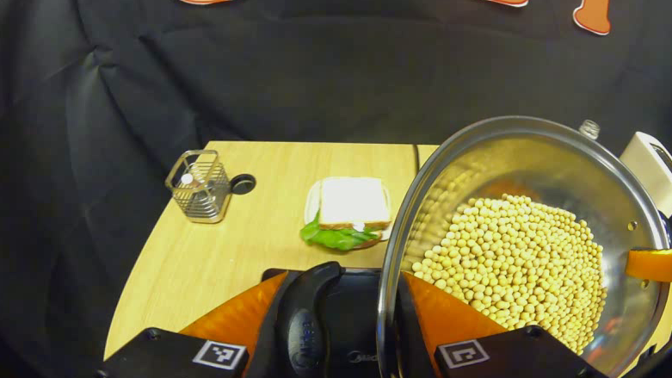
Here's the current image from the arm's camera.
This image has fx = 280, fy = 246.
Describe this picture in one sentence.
A shiny metal bowl of round, pale yellow beans is held over a light wooden table with a sandwich and a small wire basket on it, in front of a dark cloth backdrop.
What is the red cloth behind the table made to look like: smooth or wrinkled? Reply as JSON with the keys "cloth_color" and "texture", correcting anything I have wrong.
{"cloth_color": "black, not red", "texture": "wrinkled"}
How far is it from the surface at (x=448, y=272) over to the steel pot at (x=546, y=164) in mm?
I'd say 135 mm.
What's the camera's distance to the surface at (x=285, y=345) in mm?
I'd estimate 90 mm.
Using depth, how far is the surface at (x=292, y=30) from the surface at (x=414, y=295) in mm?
546 mm
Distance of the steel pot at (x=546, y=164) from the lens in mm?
It's roughly 181 mm from the lens.
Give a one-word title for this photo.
Kitchen
